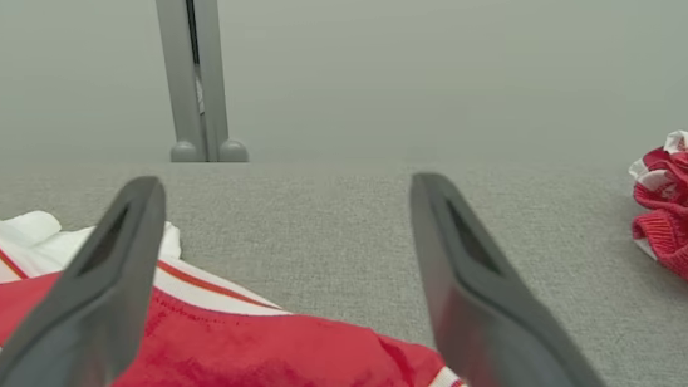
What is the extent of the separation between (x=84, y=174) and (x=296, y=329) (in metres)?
0.300

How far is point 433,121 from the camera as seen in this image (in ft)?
2.779

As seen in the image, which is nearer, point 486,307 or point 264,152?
point 486,307

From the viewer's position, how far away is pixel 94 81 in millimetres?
815

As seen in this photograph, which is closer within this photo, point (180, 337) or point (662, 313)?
point (180, 337)

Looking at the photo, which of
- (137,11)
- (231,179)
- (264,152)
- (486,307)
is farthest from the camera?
(264,152)

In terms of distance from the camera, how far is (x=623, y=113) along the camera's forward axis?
2.769ft

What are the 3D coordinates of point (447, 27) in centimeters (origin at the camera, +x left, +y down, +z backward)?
(-12.9, -20.9, -78.5)

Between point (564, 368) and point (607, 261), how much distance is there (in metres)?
0.336

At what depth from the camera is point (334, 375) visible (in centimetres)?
26.6

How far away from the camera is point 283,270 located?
0.368m

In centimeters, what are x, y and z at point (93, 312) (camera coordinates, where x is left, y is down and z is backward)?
(3.4, 1.6, -8.1)

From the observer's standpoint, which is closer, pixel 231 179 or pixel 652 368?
pixel 652 368

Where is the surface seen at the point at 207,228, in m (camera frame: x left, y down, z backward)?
(0.091, 0.023, -0.409)

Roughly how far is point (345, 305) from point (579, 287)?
0.426 ft

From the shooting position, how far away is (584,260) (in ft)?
1.270

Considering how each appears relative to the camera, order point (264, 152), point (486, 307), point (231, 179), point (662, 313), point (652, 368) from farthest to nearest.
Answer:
point (264, 152)
point (231, 179)
point (662, 313)
point (652, 368)
point (486, 307)

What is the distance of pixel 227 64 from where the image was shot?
0.807 meters

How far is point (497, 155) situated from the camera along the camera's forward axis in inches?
34.30

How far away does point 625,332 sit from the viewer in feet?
1.091

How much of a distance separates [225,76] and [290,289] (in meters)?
0.523

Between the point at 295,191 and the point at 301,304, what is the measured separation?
13.8cm

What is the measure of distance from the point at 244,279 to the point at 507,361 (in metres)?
0.294
